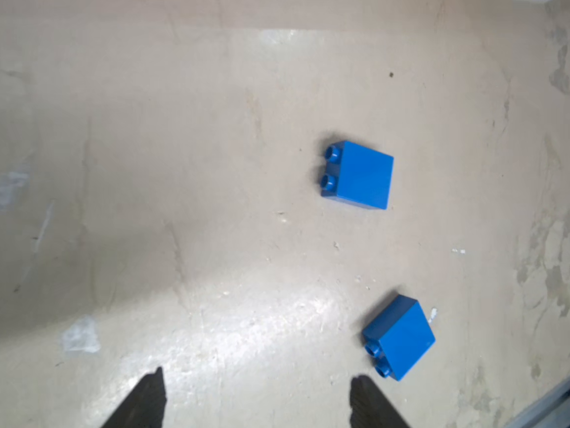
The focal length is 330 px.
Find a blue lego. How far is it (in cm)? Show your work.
Location: (356, 181)
Edge pixels: (325, 169), (390, 178)
Size in the image = √((390 − 325)² + (178 − 169)²) = 66 px
Real size ≈ 4.1 cm
Distance = focal length × real size ÷ size in the image = 330 × 4.1 ÷ 66 = 20.5 cm
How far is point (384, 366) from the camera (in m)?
0.21
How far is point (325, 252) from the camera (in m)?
0.21
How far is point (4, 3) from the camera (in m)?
0.14
